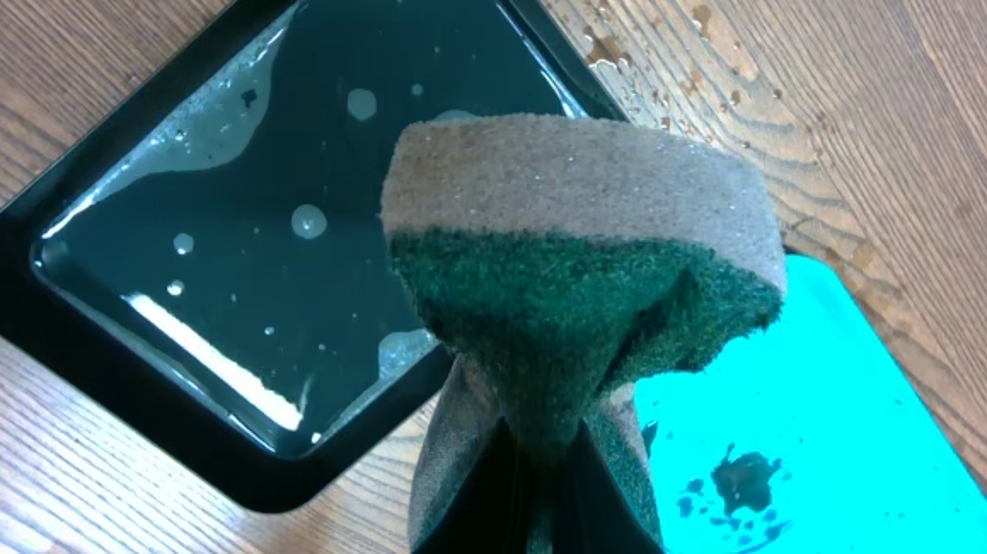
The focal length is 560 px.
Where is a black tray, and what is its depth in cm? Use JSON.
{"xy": [220, 317], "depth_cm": 28.2}
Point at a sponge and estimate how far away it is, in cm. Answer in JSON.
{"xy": [583, 236], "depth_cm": 6.8}
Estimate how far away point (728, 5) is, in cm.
29.4
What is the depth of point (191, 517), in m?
0.313
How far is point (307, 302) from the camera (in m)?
0.289
